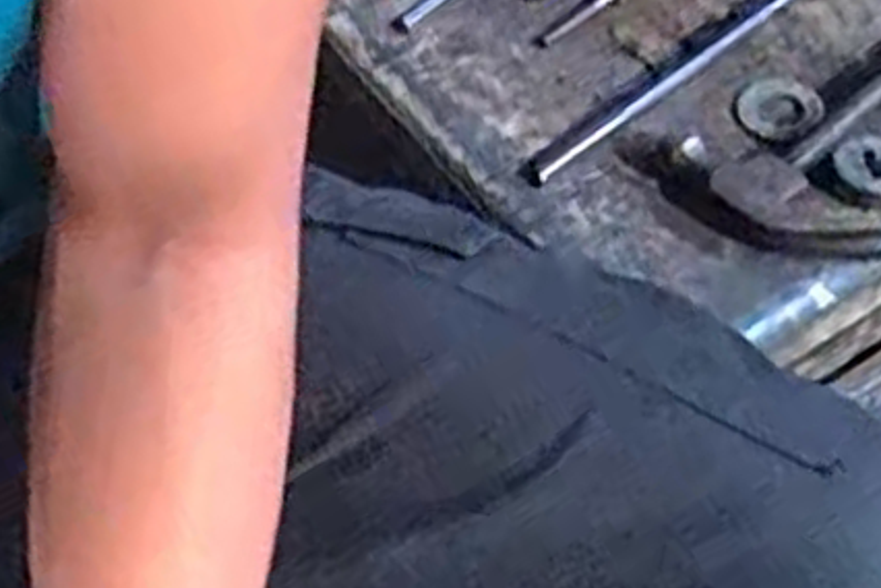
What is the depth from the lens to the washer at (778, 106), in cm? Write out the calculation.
Opposite edges: (731, 109), (825, 109)
Physical size parallel to the image plane ≈ 4.8 cm
Apparent size = 825 − 731 = 94 px
Focal length ≈ 1240 px
Distance from the camera = focal length × physical size ÷ apparent size = 1240 × 4.8 ÷ 94 = 63.3 cm
